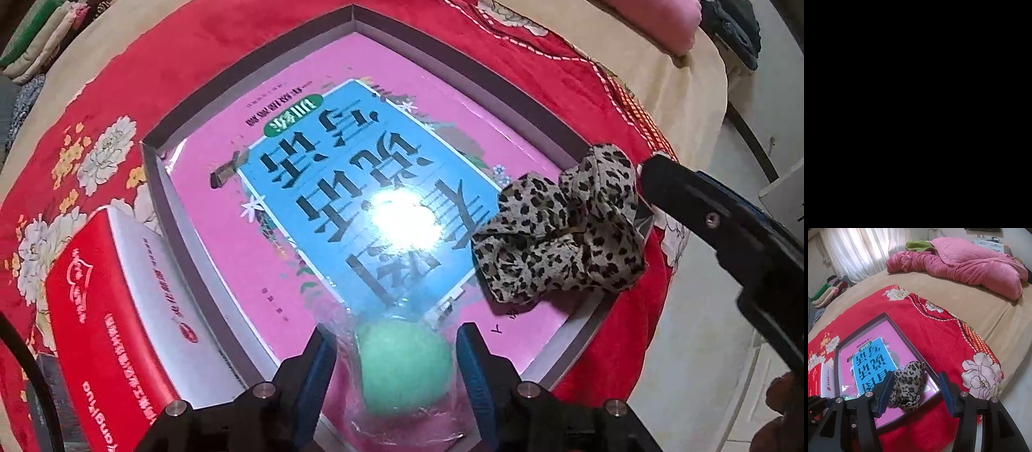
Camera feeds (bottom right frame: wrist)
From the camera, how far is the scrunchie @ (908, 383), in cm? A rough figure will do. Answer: About 14 centimeters from the camera.
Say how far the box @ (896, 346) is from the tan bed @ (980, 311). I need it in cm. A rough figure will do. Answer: Roughly 27 centimeters in a straight line.
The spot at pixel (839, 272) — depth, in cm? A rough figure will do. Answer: Maybe 164 centimeters.
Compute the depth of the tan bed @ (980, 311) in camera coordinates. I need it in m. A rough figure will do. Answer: It's about 0.29 meters away.
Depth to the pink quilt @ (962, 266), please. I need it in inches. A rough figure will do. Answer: Around 15 inches.
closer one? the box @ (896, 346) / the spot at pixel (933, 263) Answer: The box @ (896, 346) is closest.
